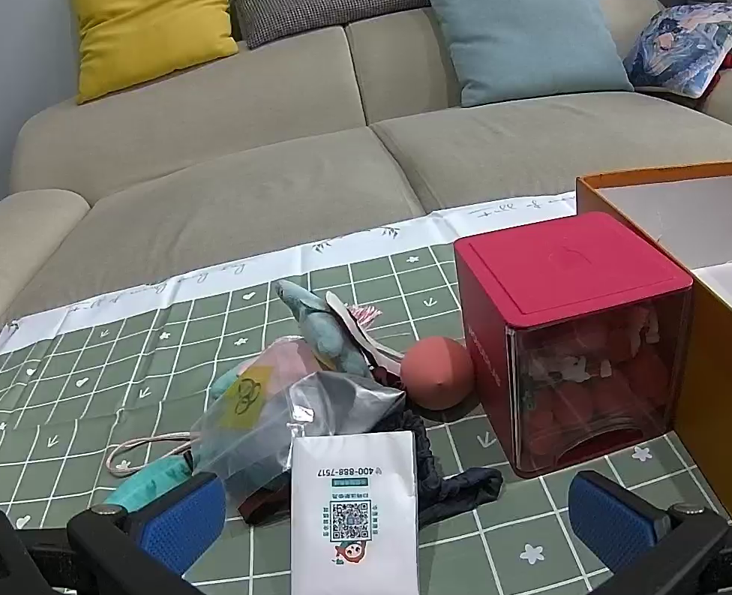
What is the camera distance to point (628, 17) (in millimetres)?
1269

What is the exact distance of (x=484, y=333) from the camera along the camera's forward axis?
13.07 inches

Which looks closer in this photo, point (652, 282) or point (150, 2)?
point (652, 282)

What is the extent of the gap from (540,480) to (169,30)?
4.416 ft

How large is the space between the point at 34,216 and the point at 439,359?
110.1 centimetres

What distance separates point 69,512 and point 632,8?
5.394 ft

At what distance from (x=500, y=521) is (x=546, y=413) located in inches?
2.74

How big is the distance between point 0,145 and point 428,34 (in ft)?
4.238

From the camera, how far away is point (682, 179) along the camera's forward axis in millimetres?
440

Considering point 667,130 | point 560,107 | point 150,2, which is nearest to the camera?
point 667,130

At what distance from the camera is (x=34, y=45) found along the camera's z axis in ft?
4.296

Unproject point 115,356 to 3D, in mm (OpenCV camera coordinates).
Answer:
(-272, 60, 563)

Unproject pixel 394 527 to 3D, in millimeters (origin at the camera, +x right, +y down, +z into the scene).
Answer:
(14, 120, 275)

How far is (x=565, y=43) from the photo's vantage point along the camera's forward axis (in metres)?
1.167

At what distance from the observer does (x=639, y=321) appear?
286 mm

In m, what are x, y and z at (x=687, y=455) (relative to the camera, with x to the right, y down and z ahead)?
(0.206, 0.099, 0.307)

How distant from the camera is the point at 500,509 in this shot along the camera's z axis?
309 millimetres

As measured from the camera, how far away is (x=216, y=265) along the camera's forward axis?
0.726 metres

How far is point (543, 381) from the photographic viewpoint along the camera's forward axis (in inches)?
11.72

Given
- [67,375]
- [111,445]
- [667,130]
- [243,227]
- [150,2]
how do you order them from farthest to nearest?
1. [150,2]
2. [667,130]
3. [243,227]
4. [67,375]
5. [111,445]

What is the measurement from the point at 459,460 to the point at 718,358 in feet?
0.578

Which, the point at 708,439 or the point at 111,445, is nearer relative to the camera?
the point at 708,439

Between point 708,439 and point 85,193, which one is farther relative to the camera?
point 85,193
